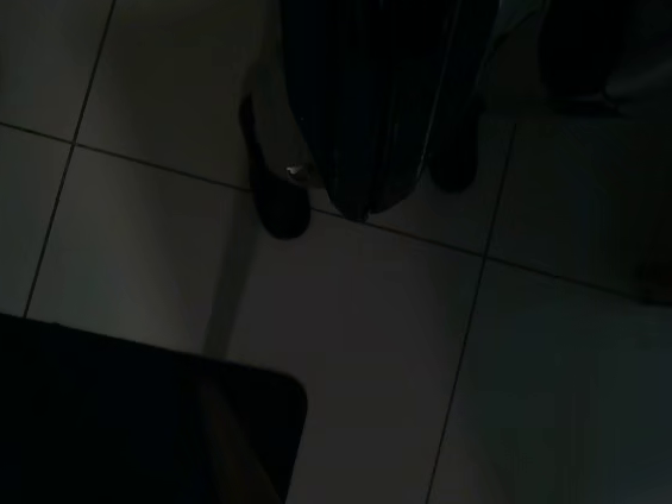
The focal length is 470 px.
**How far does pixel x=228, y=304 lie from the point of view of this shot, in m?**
0.632 m.

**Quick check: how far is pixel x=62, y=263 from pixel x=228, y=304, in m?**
0.222 m.

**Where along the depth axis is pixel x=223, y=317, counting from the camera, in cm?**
63.1 cm.

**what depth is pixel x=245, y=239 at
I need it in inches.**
25.0 in.

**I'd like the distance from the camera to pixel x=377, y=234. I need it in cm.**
66.2 cm.

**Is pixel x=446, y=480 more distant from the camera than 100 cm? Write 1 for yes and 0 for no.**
0

